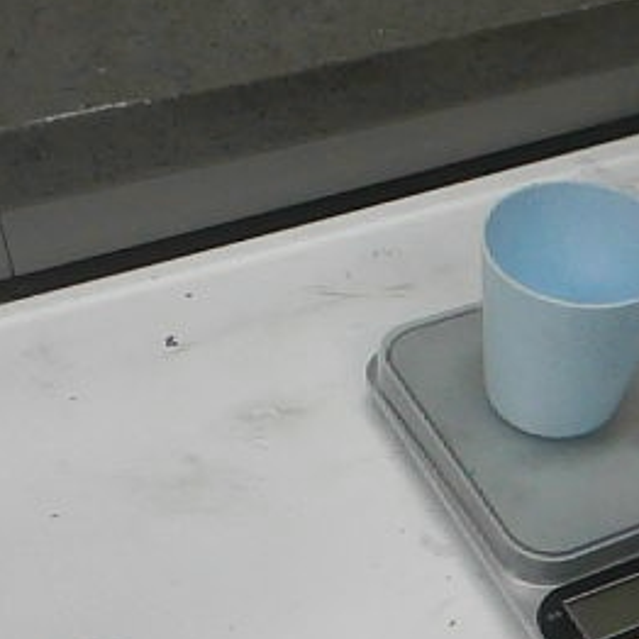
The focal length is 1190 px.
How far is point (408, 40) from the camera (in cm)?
60.3
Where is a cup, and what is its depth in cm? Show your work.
Pixel: (576, 254)
Edges: (580, 184), (580, 432)
Size in pixels = 432 - 184 = 248 px
Actual size ≈ 9.8 cm
Depth = focal length · actual size / size in pixels = 1190 · 9.8 / 248 = 47.0 cm
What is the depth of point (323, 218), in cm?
65.8
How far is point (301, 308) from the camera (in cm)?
60.1
